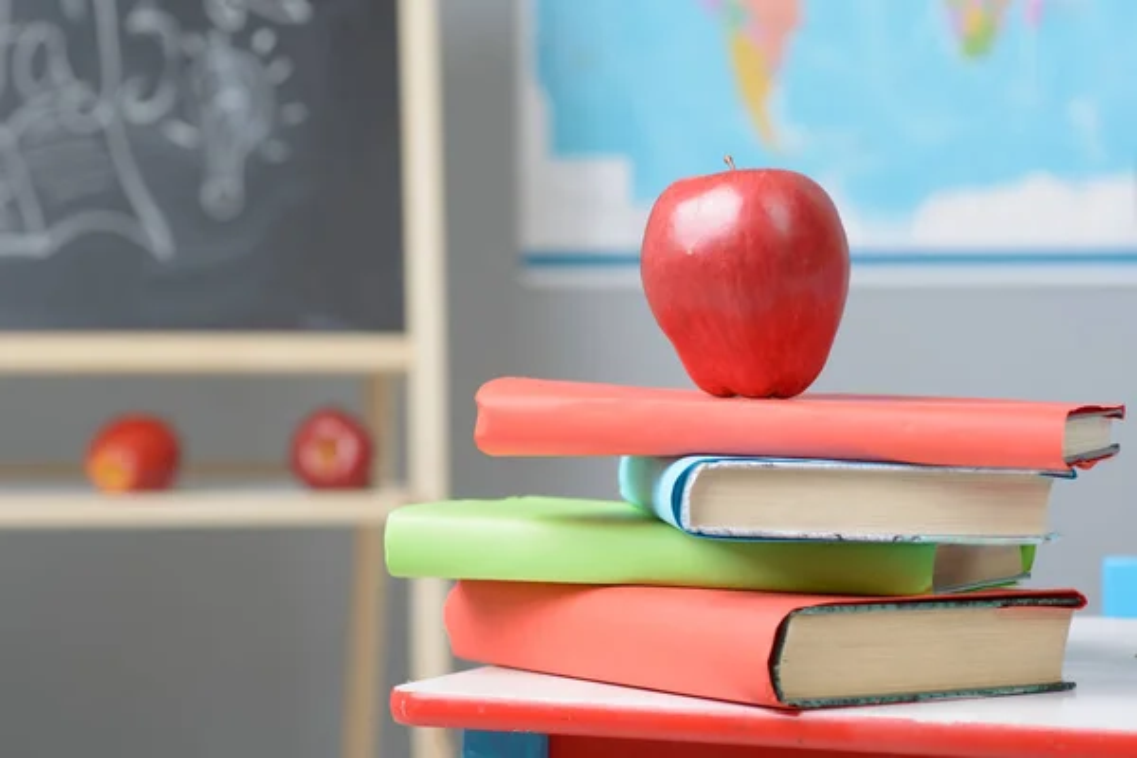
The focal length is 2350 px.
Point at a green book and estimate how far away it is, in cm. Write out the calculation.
Position in the image: (669, 554)
Endpoints: (385, 537), (1028, 571)
Size in pixels = √((1028 − 385)² + (571 − 537)²) = 644 px
Actual size ≈ 23.2 cm
Depth = focal length × actual size / size in pixels = 2350 × 23.2 / 644 = 84.7 cm
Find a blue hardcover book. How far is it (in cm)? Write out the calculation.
Position in the image: (840, 501)
Endpoints: (620, 489), (1048, 508)
Size in pixels = √((1048 − 620)² + (508 − 489)²) = 428 px
Actual size ≈ 14.9 cm
Depth = focal length × actual size / size in pixels = 2350 × 14.9 / 428 = 81.8 cm
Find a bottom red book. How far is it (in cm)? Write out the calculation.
Position in the image: (770, 639)
Endpoints: (446, 622), (1060, 650)
Size in pixels = √((1060 − 446)² + (650 − 622)²) = 615 px
Actual size ≈ 21.3 cm
Depth = focal length × actual size / size in pixels = 2350 × 21.3 / 615 = 81.4 cm
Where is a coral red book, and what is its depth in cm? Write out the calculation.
Position in the image: (793, 423)
Endpoints: (480, 417), (1111, 434)
Size in pixels = √((1111 − 480)² + (434 − 417)²) = 631 px
Actual size ≈ 22.1 cm
Depth = focal length × actual size / size in pixels = 2350 × 22.1 / 631 = 82.3 cm
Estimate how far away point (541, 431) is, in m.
0.841
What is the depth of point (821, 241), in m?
0.880
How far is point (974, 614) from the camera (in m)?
0.828
